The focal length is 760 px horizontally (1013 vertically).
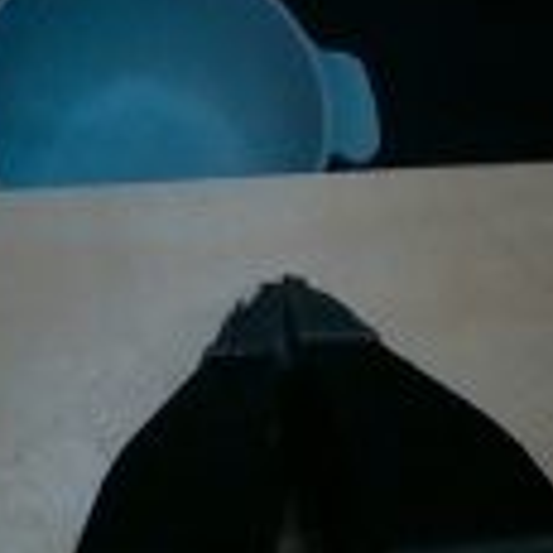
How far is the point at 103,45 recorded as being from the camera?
301 millimetres

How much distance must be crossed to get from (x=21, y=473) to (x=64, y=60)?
7.53 inches

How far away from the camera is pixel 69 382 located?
0.446 feet

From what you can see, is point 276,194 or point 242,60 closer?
point 276,194

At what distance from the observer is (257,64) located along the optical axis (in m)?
0.30

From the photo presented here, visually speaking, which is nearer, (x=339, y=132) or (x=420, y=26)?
(x=339, y=132)

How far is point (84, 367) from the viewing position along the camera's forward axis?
138 millimetres

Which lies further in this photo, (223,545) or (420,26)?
(420,26)

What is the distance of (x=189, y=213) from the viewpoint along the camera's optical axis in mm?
159

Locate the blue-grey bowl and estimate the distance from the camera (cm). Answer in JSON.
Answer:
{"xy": [127, 84], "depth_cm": 30.9}

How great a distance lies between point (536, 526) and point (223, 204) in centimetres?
9.9

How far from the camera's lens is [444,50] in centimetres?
38.8

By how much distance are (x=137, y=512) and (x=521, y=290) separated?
4.56 inches

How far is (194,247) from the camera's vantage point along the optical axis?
15.5cm

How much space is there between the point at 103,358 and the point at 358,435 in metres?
0.06

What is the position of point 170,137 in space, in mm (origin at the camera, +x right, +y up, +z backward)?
(-44, 43, -308)

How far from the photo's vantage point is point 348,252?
164 millimetres

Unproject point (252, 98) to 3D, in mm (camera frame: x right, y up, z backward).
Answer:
(-10, 54, -301)
